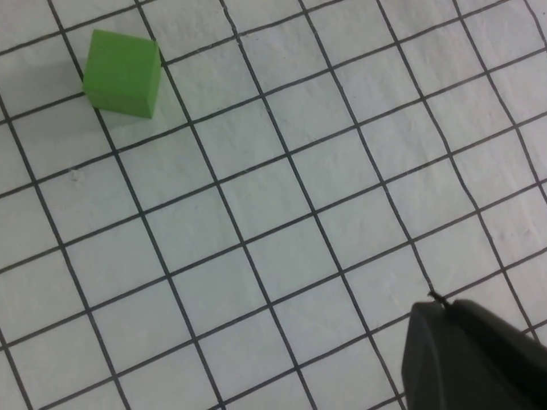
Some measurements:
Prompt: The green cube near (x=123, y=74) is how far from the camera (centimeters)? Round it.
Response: Close to 27 centimeters.

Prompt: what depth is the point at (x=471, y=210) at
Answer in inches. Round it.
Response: Depth: 13 inches.

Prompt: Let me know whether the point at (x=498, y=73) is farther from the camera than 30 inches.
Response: No

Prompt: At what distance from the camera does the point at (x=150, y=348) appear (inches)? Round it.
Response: Looks like 11 inches.

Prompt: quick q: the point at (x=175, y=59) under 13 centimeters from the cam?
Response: No

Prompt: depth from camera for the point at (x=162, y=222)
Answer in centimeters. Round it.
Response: Roughly 30 centimeters.

